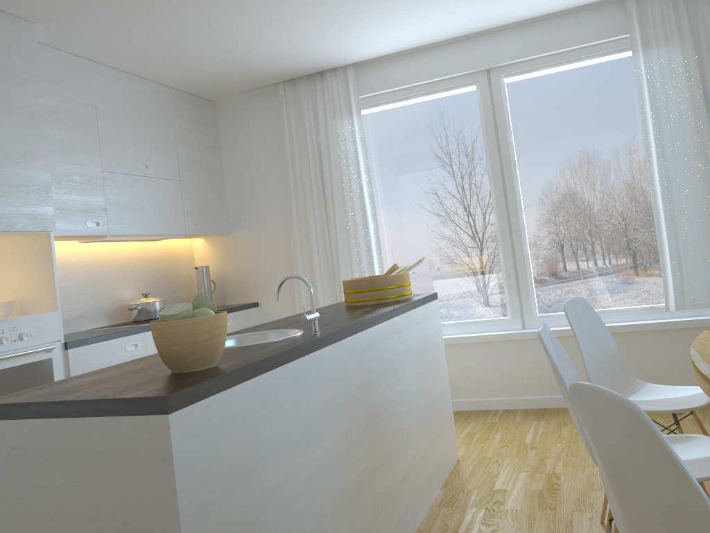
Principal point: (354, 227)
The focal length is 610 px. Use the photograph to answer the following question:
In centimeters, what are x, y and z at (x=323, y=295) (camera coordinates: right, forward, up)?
(-25, 483, -53)

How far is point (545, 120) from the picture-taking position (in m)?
4.41

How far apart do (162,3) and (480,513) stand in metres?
3.02

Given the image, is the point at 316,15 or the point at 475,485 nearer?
the point at 475,485

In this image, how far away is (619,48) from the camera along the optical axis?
4195mm

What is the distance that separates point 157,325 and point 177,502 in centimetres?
46

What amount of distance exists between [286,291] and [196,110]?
1.66m

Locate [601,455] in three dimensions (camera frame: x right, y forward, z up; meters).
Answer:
(0.48, 1.19, -0.44)

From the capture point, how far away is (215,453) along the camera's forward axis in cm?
144

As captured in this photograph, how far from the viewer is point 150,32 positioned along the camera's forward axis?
3702 millimetres

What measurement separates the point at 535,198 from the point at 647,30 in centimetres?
132

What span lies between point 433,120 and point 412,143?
24cm

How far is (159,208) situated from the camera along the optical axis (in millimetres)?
4450

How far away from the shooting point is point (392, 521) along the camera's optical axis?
94.9 inches

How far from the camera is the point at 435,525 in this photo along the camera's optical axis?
2.68m

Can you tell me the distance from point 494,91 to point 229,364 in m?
3.44

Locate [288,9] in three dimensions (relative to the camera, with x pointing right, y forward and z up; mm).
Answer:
(-390, 3616, 1285)

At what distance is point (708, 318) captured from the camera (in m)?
3.90

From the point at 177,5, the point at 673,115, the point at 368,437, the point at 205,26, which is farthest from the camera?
the point at 673,115

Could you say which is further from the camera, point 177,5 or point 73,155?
point 73,155

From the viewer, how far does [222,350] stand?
1.66 meters

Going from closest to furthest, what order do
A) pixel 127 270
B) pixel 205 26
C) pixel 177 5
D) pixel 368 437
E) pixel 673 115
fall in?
pixel 368 437, pixel 177 5, pixel 205 26, pixel 673 115, pixel 127 270

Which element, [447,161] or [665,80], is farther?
[447,161]
